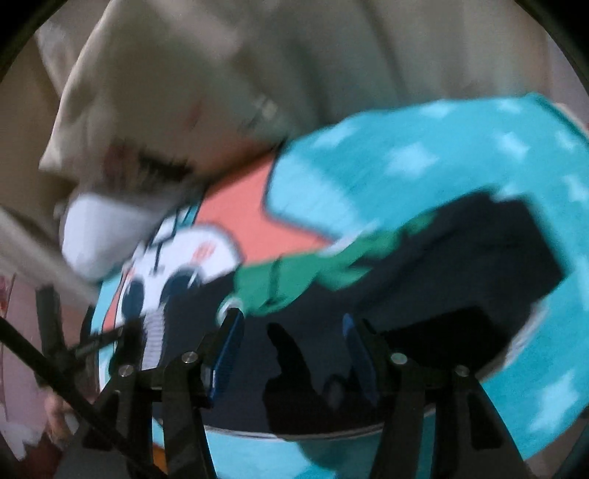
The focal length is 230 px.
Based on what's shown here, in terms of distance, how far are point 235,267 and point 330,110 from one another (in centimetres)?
25.0

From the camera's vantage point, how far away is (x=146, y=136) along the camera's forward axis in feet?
0.67

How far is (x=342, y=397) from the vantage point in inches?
4.58

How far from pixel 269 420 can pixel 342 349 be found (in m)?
0.07

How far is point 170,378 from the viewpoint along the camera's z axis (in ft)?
0.20

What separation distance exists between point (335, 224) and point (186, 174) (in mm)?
237

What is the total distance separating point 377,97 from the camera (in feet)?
0.82

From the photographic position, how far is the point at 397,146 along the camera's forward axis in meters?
0.21

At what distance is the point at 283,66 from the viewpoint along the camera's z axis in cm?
21.1

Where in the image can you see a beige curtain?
[368, 55]

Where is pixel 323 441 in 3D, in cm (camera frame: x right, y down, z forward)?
(2.3, 13.3, 11.8)

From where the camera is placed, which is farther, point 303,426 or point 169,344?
point 169,344

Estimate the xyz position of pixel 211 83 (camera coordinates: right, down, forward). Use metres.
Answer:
(-0.085, -0.182, 0.182)

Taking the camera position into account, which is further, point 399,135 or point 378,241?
point 399,135

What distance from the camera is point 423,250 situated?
13.9 centimetres

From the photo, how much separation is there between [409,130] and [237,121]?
0.679ft

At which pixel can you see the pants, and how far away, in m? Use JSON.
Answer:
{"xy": [460, 265], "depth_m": 0.120}

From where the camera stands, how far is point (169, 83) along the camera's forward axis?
15.8 cm

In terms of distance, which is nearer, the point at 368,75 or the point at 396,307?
the point at 396,307
